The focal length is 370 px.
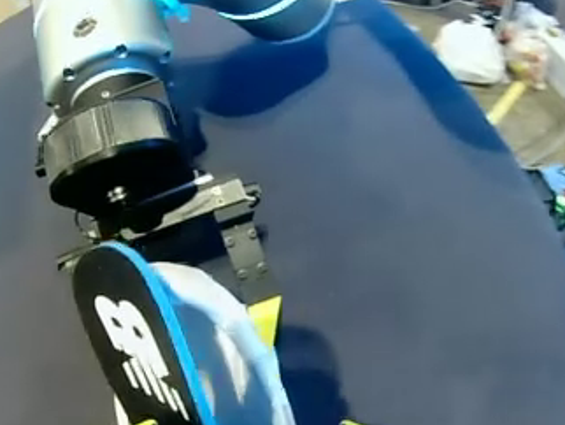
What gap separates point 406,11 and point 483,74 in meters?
0.704

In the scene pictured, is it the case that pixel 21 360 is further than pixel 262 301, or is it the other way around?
pixel 21 360

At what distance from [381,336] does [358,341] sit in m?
0.018

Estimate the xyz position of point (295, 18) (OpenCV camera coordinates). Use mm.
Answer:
(14, -165, 284)

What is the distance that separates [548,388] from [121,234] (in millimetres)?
338

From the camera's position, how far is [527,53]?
151.8 cm

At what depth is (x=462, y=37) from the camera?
4.739 ft

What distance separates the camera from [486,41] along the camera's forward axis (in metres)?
1.413

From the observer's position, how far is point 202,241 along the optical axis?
0.286m

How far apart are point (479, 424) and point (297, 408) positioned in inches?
5.52

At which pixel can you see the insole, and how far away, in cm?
[158,381], 12.5 cm

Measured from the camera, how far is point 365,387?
230 millimetres

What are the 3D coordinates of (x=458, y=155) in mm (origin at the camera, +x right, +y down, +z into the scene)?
(172, -62, 333)

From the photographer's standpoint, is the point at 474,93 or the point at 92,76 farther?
the point at 474,93

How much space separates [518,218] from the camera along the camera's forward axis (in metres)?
0.299

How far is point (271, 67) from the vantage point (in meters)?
0.395

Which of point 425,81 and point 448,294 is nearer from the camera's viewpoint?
point 448,294

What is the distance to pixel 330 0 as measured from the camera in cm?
29.8
